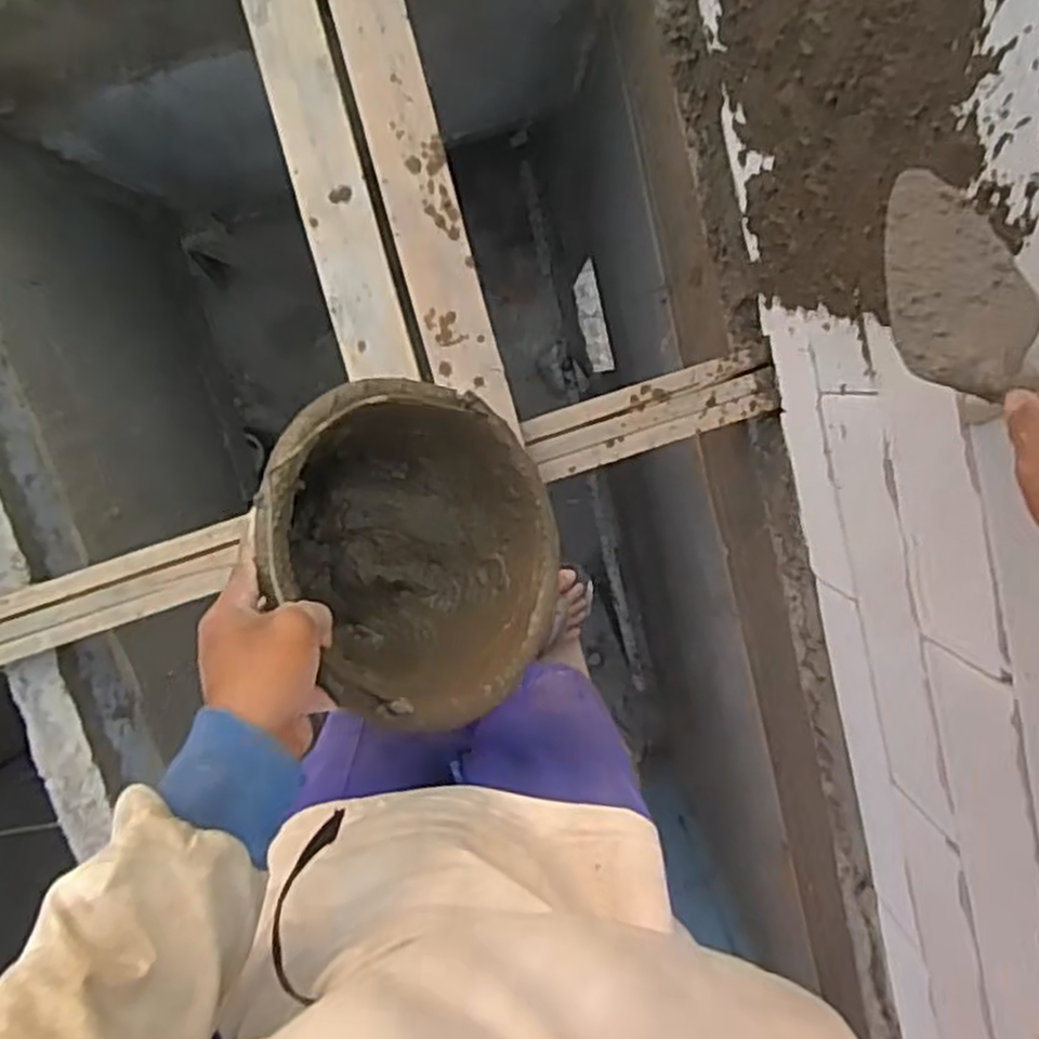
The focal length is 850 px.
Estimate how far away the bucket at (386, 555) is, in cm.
65.0
